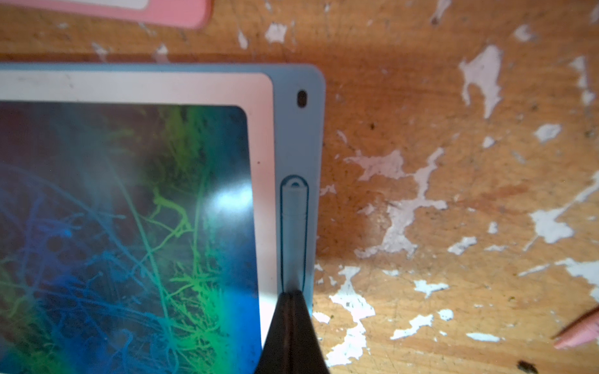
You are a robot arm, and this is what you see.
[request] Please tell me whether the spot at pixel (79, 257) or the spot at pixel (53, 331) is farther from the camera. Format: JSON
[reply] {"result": "spot at pixel (53, 331)"}
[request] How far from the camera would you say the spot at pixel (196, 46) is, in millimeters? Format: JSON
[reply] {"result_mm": 66}
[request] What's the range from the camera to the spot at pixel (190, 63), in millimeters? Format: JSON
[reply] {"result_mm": 67}
